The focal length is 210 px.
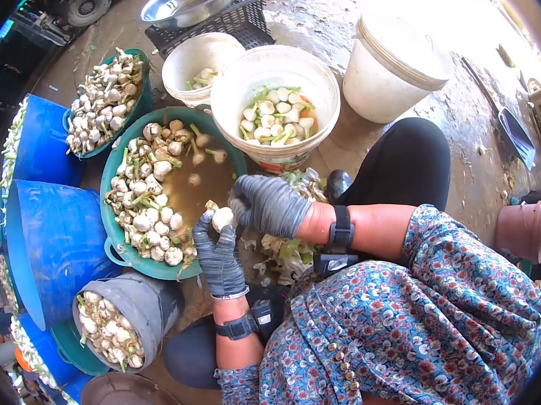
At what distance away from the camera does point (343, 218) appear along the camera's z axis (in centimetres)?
28.2

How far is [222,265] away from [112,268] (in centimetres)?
72.4

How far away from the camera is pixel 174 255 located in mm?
576

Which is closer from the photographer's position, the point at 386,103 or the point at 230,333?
the point at 230,333

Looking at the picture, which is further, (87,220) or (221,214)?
(87,220)

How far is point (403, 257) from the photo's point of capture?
26.4cm

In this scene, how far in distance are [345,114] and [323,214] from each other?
62.0 centimetres

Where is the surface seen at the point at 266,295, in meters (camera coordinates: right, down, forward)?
(-0.010, 0.289, 0.599)

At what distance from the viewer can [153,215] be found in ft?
1.830

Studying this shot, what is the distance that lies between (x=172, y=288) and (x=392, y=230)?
0.708m

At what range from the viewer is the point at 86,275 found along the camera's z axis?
0.499 meters

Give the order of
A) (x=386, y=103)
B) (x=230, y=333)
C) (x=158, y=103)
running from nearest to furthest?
(x=230, y=333) → (x=386, y=103) → (x=158, y=103)

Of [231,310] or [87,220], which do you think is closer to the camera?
[231,310]

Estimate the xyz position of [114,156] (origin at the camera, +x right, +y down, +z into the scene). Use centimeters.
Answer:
(-55.8, -17.0, 58.1)

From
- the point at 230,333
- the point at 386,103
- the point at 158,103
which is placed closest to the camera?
the point at 230,333

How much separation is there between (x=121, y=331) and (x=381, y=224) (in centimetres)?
65.6

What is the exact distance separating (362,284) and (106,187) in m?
0.809

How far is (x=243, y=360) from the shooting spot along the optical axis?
0.277 m

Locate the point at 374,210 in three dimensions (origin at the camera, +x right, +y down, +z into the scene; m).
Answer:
(0.156, 0.012, 0.286)

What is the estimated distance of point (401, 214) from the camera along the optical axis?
27.0 centimetres

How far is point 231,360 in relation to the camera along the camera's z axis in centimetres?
27.7

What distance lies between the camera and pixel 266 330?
31.2cm

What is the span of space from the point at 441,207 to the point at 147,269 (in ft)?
2.563
